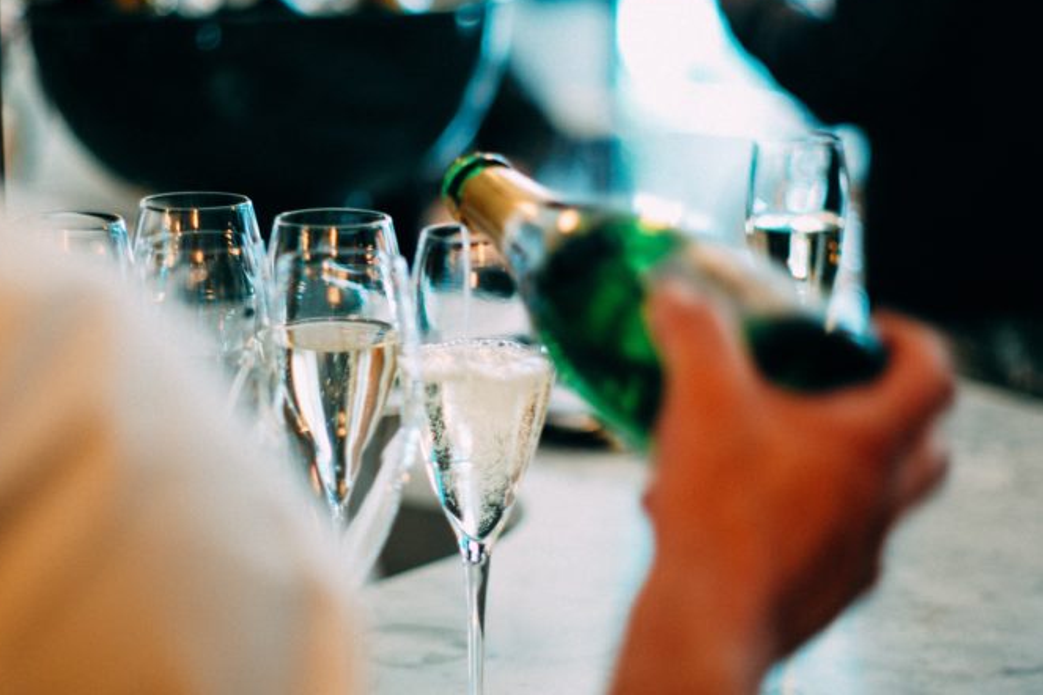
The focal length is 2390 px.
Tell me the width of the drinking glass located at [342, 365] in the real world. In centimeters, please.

approximately 7.4 centimeters

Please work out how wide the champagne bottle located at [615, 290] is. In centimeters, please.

approximately 10.2 centimeters

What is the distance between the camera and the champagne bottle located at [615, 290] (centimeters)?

approximately 126.6 centimeters

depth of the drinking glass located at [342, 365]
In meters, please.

approximately 1.359 meters

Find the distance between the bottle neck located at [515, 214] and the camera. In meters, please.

approximately 1.295 meters

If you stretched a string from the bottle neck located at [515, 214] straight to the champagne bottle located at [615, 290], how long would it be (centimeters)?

approximately 7.3 centimeters

